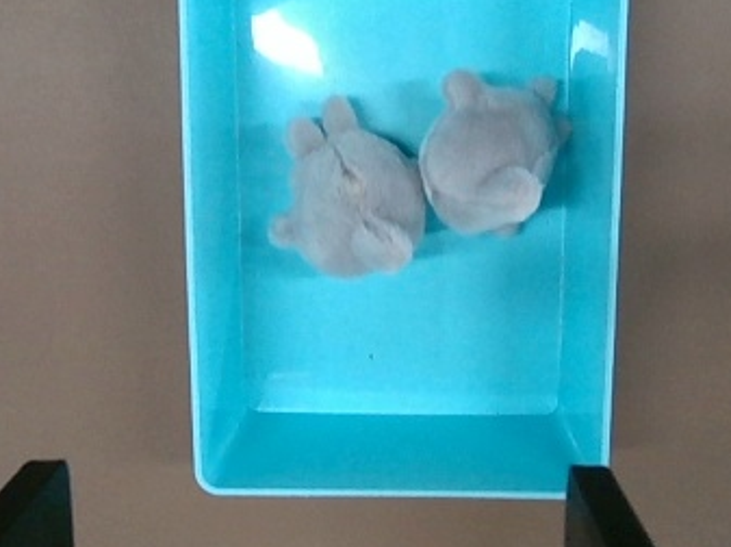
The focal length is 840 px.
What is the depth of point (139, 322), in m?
0.587
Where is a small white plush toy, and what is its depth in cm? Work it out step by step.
Position in the image: (356, 218)
Edges: (338, 274), (364, 131)
Span in pixels = sqrt((364 - 338)^2 + (274 - 131)^2) = 145 px
True span: about 9.0 cm
Depth = focal length * true span / span in pixels = 840 * 9.0 / 145 = 52.1 cm
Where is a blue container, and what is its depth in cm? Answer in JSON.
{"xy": [447, 376], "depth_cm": 58.8}
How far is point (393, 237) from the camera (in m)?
0.482
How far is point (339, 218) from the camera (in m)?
0.501
